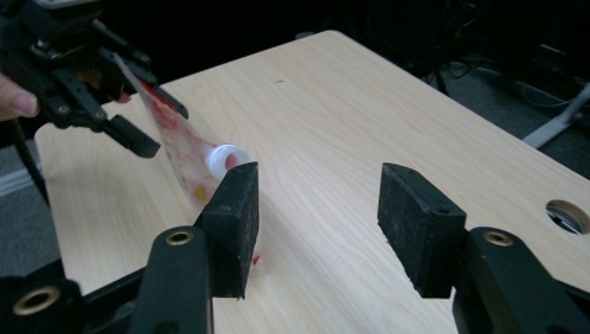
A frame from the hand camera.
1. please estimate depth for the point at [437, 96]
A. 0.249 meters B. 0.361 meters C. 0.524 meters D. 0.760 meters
C
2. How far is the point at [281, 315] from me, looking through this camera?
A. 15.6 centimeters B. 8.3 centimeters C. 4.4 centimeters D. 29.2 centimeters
D
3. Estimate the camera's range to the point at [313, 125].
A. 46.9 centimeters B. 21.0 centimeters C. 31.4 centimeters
A
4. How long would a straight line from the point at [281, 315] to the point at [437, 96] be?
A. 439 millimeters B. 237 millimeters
A
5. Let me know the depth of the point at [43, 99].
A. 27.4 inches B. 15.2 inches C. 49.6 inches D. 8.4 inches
D
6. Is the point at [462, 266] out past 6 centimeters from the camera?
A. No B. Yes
B
